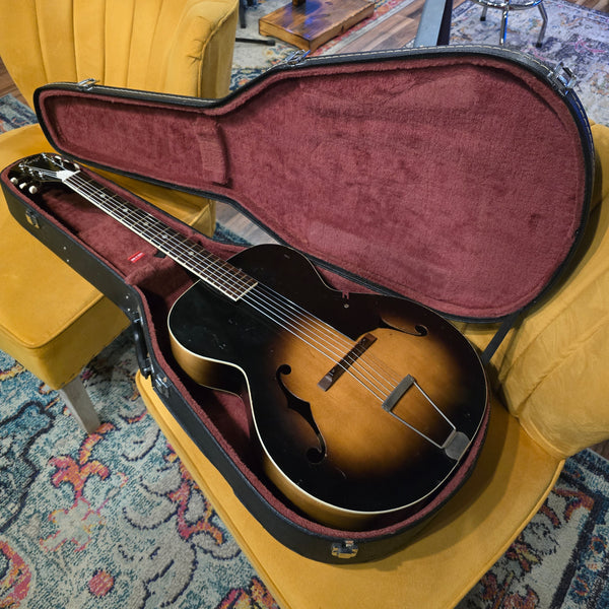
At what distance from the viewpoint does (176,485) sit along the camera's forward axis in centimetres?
105

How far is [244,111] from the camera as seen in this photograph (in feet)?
2.67

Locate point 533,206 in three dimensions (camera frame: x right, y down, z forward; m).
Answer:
(0.33, -0.14, 0.62)

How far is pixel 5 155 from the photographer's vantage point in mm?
1171

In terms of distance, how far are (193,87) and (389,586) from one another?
101 centimetres

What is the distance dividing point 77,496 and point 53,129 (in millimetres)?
903

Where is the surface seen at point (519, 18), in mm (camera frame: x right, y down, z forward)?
(1238, -1648, 2496)

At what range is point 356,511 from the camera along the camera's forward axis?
574 mm

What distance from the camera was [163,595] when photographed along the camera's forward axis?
91cm

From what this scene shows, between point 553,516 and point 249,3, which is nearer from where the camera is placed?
point 553,516

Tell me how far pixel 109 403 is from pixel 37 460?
20cm

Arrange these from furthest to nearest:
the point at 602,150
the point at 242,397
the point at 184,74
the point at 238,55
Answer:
1. the point at 238,55
2. the point at 184,74
3. the point at 242,397
4. the point at 602,150

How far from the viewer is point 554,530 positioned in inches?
40.0

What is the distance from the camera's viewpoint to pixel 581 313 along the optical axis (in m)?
0.63

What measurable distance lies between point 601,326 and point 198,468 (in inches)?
26.6

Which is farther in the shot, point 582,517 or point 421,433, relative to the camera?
point 582,517

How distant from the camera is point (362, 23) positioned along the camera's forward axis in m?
2.45

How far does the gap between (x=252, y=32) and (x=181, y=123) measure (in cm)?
190

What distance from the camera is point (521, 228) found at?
646 millimetres

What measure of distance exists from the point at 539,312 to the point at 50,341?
903 mm

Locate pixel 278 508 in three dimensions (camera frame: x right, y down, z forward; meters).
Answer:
(-0.04, 0.29, 0.62)

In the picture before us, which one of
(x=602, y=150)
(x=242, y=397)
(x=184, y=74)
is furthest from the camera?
(x=184, y=74)

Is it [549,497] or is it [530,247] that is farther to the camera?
[549,497]
